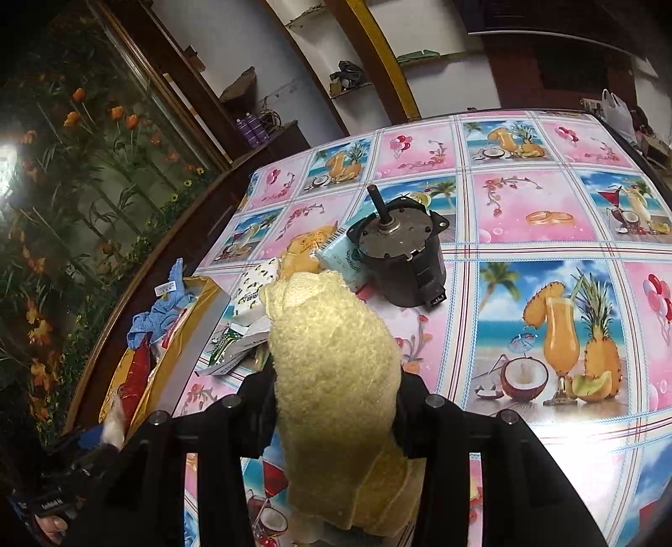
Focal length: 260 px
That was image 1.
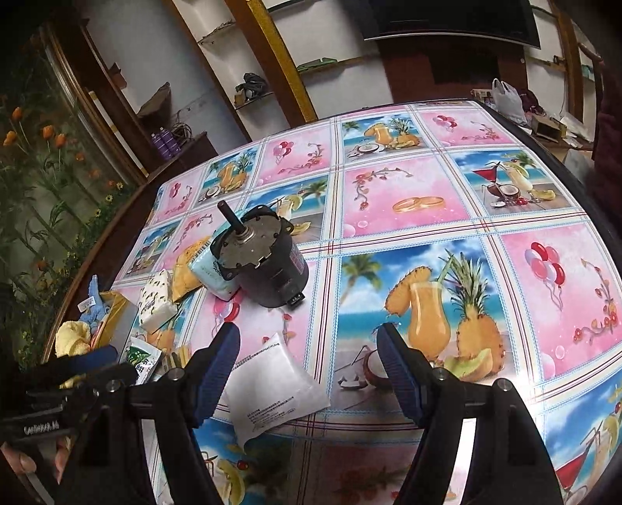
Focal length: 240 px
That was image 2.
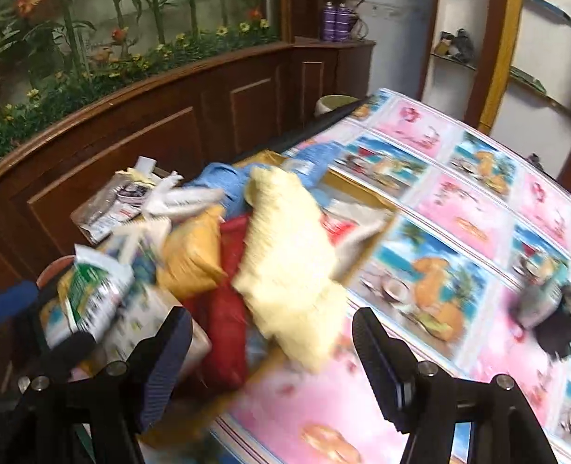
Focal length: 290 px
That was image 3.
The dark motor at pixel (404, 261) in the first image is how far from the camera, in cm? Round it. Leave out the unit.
16
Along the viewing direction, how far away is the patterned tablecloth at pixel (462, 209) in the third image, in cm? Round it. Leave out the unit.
34
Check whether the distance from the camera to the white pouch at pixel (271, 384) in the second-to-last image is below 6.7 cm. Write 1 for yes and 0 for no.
0
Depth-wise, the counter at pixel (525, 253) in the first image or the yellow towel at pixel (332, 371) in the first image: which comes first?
yellow towel
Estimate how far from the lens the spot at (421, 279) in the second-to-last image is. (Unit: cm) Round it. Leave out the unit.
17
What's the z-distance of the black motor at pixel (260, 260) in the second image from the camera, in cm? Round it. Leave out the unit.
16
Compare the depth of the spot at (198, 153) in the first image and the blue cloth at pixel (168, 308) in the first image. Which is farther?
spot at (198, 153) in the first image
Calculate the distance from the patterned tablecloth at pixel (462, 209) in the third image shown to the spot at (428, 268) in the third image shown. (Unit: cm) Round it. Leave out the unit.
13
